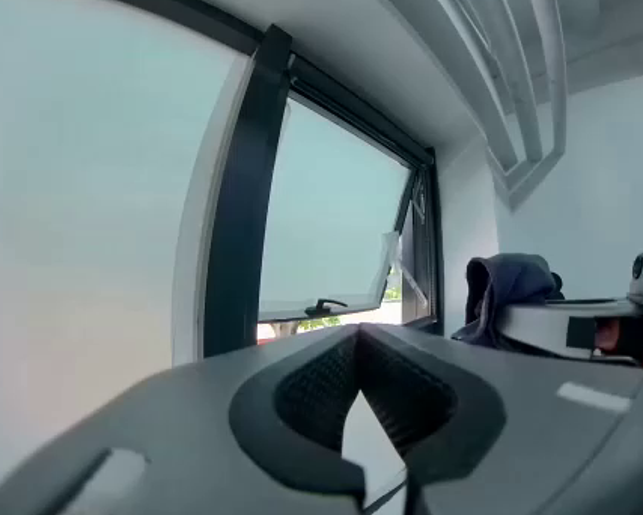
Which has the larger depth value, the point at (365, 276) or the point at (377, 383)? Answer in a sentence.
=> The more distant is the point at (365, 276).
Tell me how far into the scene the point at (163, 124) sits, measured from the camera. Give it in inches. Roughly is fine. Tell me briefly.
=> Around 18 inches.
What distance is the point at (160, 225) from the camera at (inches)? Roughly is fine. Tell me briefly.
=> Looks like 20 inches.
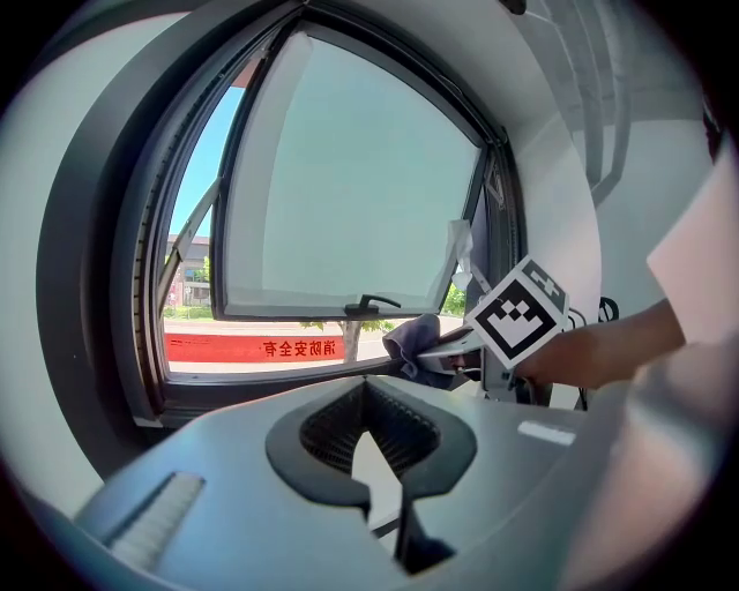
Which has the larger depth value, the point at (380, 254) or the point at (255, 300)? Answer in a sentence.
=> The more distant is the point at (380, 254).
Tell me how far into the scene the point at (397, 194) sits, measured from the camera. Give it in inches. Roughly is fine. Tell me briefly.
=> Around 19 inches.
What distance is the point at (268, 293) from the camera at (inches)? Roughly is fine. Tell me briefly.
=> Looks like 16 inches.
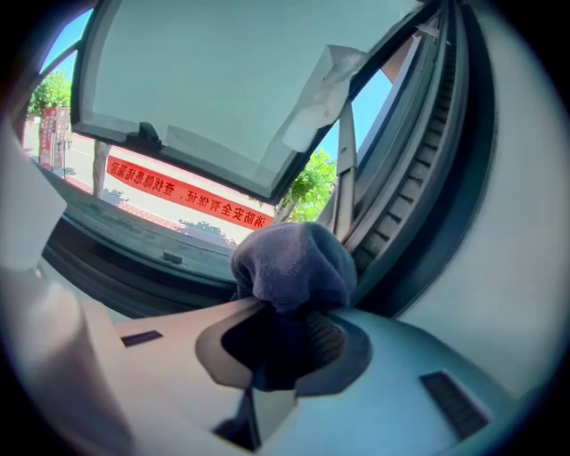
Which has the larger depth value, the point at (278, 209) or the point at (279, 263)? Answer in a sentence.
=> The more distant is the point at (278, 209).
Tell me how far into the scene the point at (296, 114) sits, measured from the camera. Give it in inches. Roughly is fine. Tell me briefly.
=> Around 10 inches.
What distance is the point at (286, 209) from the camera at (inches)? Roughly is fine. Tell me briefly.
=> Looks like 140 inches.
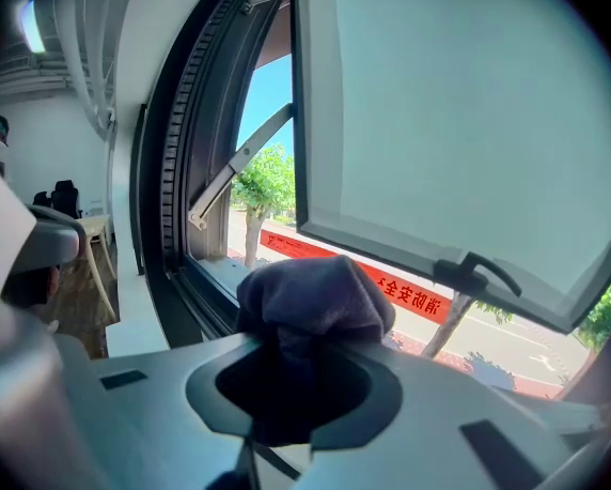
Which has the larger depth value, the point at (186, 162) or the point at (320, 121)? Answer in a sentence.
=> The more distant is the point at (320, 121).
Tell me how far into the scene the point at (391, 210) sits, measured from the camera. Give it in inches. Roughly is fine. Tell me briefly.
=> Around 12 inches.
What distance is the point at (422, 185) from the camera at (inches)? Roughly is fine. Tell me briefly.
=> Looks like 10 inches.
